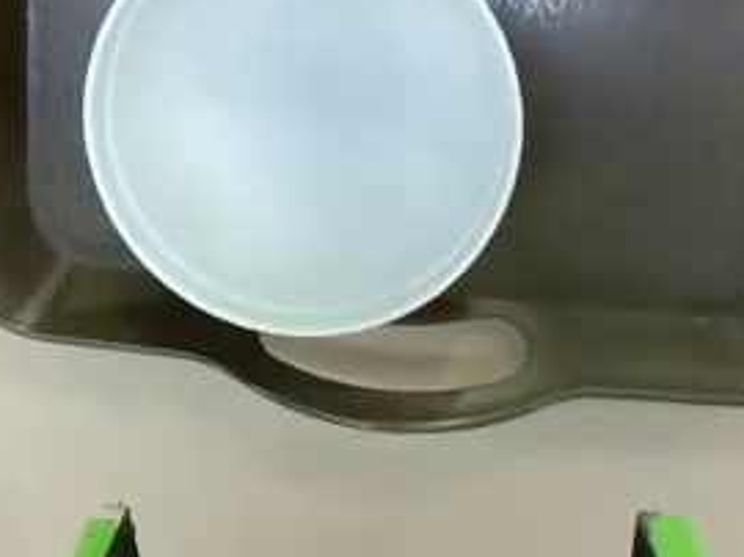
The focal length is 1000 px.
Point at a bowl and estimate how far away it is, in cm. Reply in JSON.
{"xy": [301, 86], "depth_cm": 29.0}
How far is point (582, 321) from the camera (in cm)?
31.6
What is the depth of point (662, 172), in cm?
30.2
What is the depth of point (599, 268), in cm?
31.4
